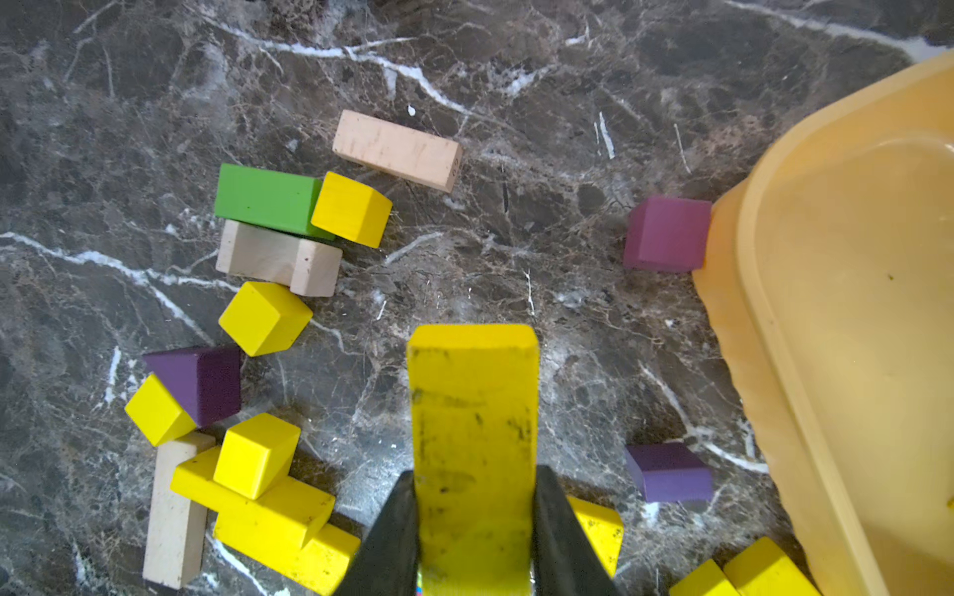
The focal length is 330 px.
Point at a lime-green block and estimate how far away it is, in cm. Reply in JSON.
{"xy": [260, 197], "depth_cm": 19.2}
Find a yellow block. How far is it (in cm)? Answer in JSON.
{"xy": [472, 365], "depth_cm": 7.4}
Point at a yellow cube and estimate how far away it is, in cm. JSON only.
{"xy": [353, 209], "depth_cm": 18.4}
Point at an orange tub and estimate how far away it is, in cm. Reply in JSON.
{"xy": [826, 276], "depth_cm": 17.4}
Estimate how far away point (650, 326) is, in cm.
19.0
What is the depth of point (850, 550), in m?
0.120
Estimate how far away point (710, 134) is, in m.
0.186
